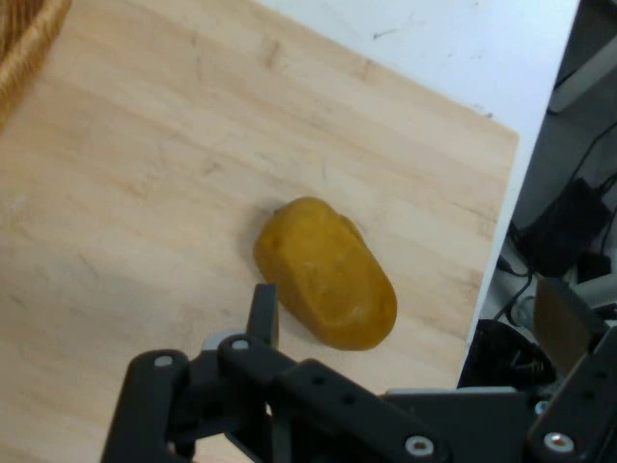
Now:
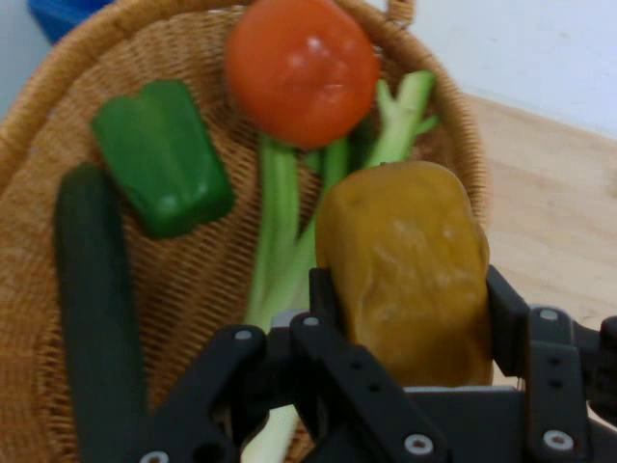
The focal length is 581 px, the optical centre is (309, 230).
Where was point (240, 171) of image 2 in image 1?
out of view
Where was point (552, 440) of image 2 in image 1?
on the gripper
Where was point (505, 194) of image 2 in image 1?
[152, 43]
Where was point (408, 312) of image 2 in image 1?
out of view
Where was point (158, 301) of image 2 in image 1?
out of view
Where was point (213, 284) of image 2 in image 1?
out of view
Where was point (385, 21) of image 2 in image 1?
out of view
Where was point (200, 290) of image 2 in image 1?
out of view
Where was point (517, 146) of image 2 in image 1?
out of view
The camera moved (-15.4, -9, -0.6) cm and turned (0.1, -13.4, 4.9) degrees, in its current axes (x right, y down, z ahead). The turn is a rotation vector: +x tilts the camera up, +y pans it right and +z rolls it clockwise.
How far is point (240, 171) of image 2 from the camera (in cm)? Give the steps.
In image 1: out of view, so can't triangulate
Estimated depth ≈ 37.3 cm
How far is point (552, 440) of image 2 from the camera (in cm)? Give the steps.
In image 1: it moves with the camera, so can't triangulate
Estimated depth ≈ 9.6 cm
